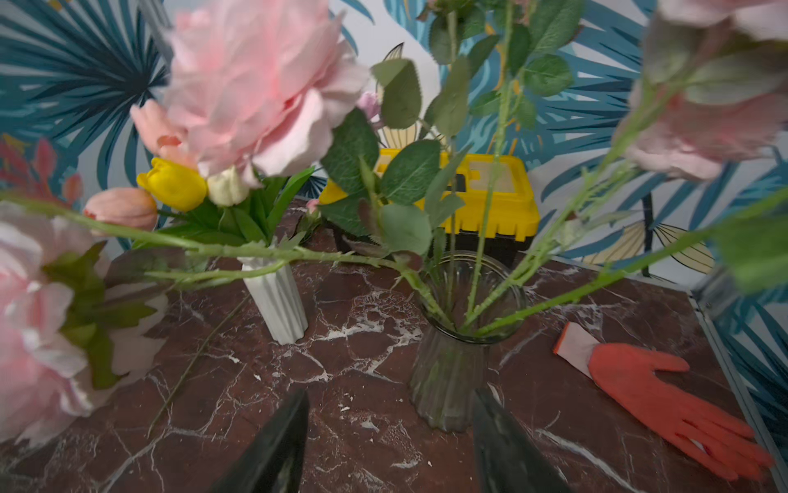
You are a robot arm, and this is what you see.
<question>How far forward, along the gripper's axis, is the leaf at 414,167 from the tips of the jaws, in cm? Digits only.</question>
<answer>9.3</answer>
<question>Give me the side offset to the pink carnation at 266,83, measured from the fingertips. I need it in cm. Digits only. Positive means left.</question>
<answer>+3.8</answer>
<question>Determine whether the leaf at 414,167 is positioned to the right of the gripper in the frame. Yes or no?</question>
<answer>yes</answer>
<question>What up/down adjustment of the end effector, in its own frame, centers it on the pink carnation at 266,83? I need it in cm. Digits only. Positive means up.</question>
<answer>+9.1</answer>
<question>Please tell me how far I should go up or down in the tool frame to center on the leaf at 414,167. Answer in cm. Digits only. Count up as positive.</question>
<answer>+5.4</answer>
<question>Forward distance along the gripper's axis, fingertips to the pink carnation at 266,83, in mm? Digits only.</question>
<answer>33</answer>
